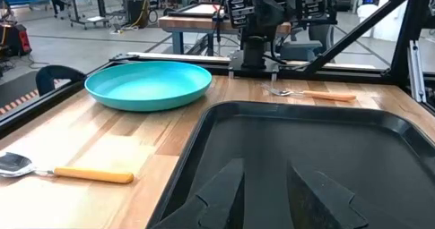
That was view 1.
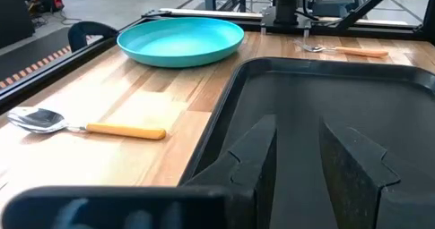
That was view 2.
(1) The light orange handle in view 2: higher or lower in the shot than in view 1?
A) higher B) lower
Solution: A
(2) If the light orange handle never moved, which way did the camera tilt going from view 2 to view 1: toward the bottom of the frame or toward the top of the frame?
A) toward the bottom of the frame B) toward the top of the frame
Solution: B
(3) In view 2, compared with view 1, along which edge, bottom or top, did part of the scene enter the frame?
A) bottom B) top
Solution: A
